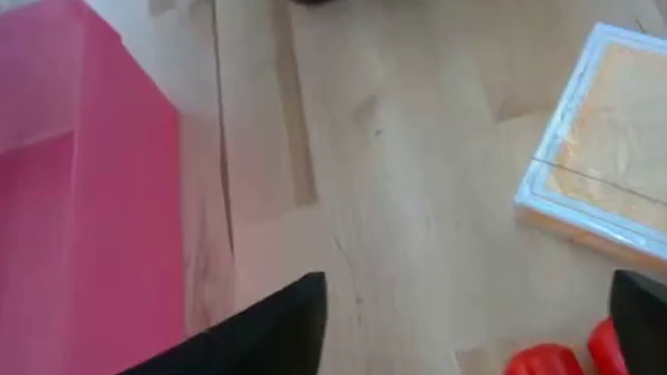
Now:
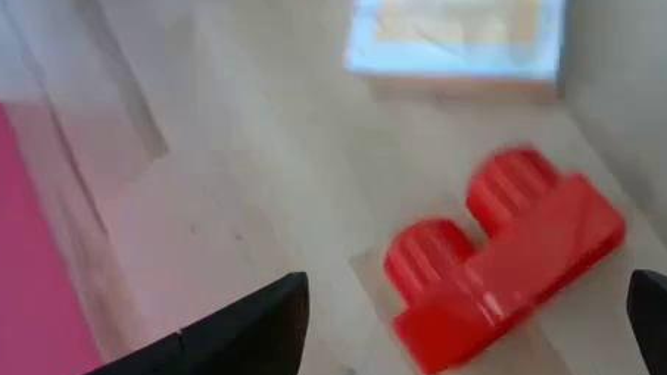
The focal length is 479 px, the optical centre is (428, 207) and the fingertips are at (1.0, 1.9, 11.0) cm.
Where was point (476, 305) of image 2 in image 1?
out of view
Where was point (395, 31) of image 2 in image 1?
[566, 186]
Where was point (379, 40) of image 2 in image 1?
[550, 188]
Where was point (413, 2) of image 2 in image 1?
[587, 170]
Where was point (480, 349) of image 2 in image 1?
out of view
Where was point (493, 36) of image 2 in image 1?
[647, 221]
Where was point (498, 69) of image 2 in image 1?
[644, 246]
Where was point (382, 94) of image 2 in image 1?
[525, 223]
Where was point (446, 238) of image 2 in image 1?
[567, 369]
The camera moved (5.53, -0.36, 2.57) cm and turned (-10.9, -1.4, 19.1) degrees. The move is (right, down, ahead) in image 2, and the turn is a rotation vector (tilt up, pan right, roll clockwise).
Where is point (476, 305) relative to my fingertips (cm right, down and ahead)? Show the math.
Match in image 1: out of view, so can't triangulate
Estimated depth ≈ 12.0 cm
Right of the camera = (x - centre x) · depth / focal length = (476 - 428) · 12.0 / 479 = 1.2 cm
Down from the camera = (y - centre y) · depth / focal length = (305 - 207) · 12.0 / 479 = 2.5 cm
Offset = (right, down, depth) - fingertips = (1.2, 2.5, 12.0) - (1.0, 1.9, 11.0) = (0.2, 0.6, 1.0) cm
Is that point where the fingertips would close? maybe
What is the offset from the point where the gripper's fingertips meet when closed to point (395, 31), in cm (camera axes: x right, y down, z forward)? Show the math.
Match in image 1: (566, 186)
Lens distortion: small
Without the rotation = (566, 186) rotated by (10.9, 1.4, -19.1) degrees = (553, 45)
Disparity in x = 553 - 395 = 158 px
Pixels from centre = 553 - 428 = 125 px
Depth = (focal length · move right - pixels from centre · move ahead) / disparity = (479 · 5.53 - 125 · 2.57) / 158 = (2648.87 - 321.25) / 158 = 2327.62 / 158 = 14.7 cm
Right of the camera = (x - centre x) · depth / focal length = (395 - 428) · 14.7 / 479 = -1.0 cm
Down from the camera = (y - centre y) · depth / focal length = (31 - 207) · 14.7 / 479 = -5.4 cm
Offset = (right, down, depth) - fingertips = (-1.0, -5.4, 14.7) - (1.0, 1.9, 11.0) = (-2.0, -7.3, 3.7) cm
Is that point where the fingertips would close? no
